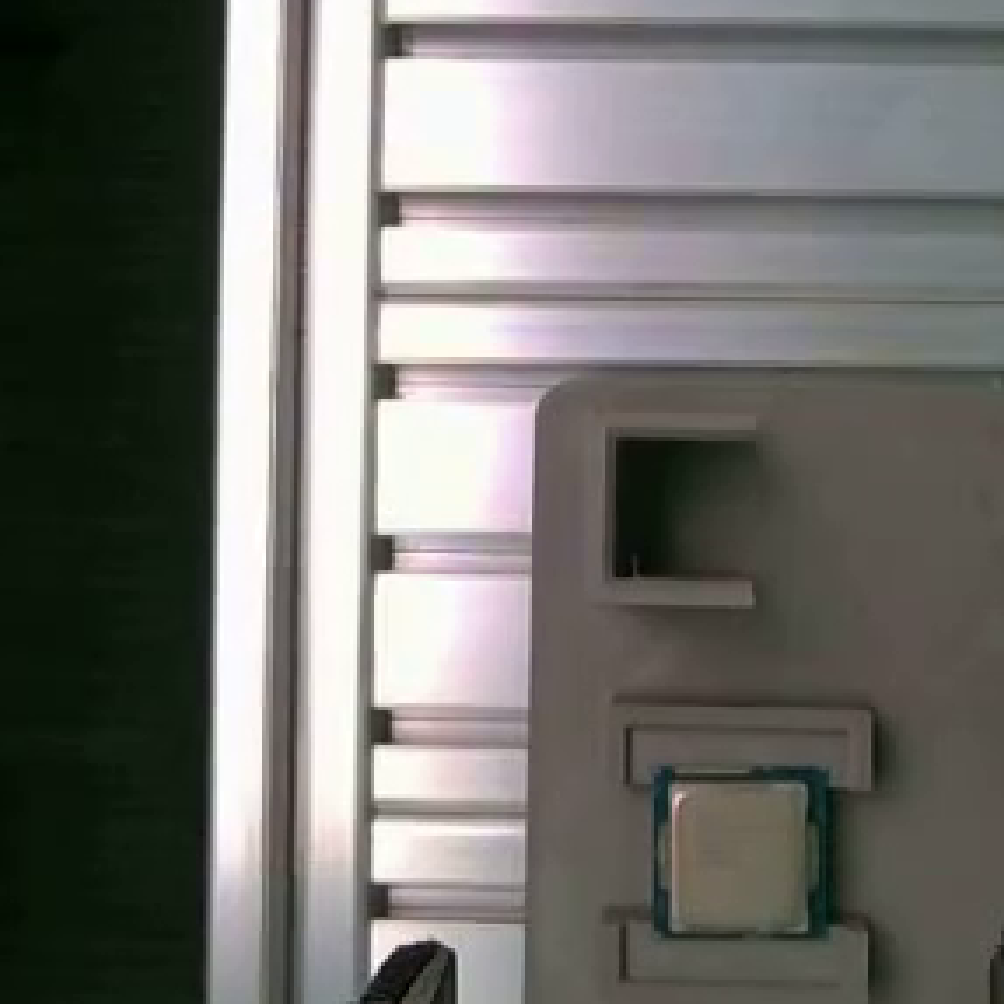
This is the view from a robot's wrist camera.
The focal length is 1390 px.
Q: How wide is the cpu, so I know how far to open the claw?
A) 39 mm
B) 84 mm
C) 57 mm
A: A) 39 mm
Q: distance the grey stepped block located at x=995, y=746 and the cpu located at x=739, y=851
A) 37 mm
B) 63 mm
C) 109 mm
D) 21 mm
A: B) 63 mm
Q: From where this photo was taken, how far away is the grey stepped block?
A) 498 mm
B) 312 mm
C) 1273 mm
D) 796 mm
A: B) 312 mm
